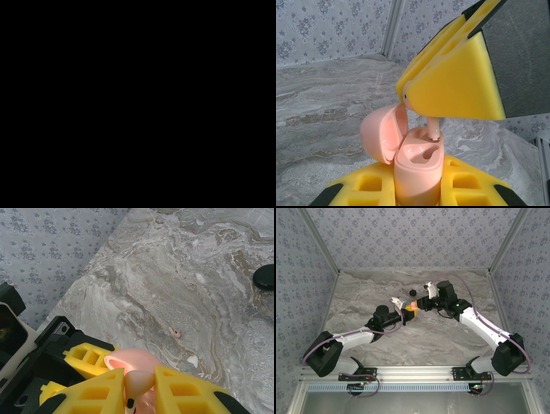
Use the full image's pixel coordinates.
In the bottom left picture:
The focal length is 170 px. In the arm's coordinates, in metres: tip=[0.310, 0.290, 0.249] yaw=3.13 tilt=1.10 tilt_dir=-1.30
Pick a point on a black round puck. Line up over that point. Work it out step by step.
Black round puck: at (264, 277)
Going straight down, the gripper lands at: (139, 374)
Error right in the picture: about 0.137 m
Error up in the picture: about 0.180 m
Picture right, in the arm's axes = (cos(yaw), sin(yaw)) = (cos(3.13), sin(3.13)) = (-1.000, 0.012)
Picture up, in the arm's axes = (-sin(yaw), cos(yaw)) = (-0.012, -1.000)
Move = error right * picture right + error up * picture up = 0.137 * (-1.000, 0.012) + 0.180 * (-0.012, -1.000) = (-0.139, -0.178) m
Target = tip + move = (0.310, 0.290) + (-0.139, -0.178) = (0.171, 0.112) m
Distance to move = sqrt((-0.139)^2 + (-0.178)^2) = 0.226 m
Already lined up (within 0.02 m)? 0.226 >= 0.02, so no
